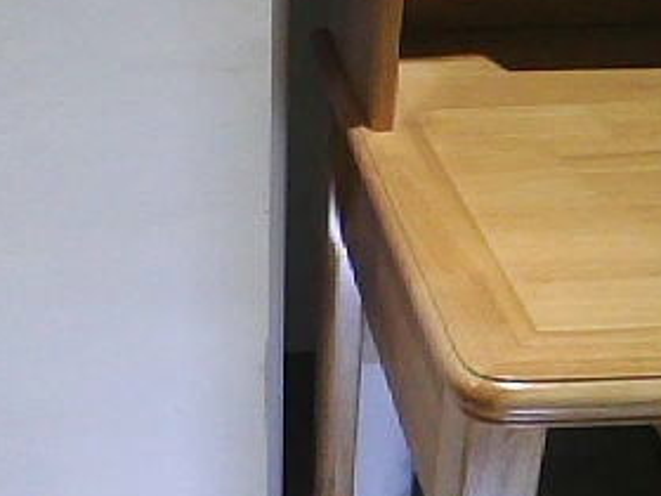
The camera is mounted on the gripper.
Q1. Find the depth of the spot at (72, 435). [mm]
A1. Roughly 841 mm.

Q2. By how much does the camera's distance to the spot at (357, 277) exceed its distance to the spot at (428, 220)? [mm]
A2. Roughly 139 mm.

Q3. Does the spot at (600, 211) or the spot at (227, 346) sit farther from the camera?
A3. The spot at (227, 346).

Q4. Is the spot at (640, 93) more than 1400 mm from where the picture was taken? Yes or no?
A4. No.

Q5. From this vantage point, how far off is the spot at (201, 105)? [mm]
A5. Roughly 738 mm.

Q6. What's the length of the vector from the spot at (428, 220) to the spot at (72, 435)? [mm]
A6. Roughly 343 mm.

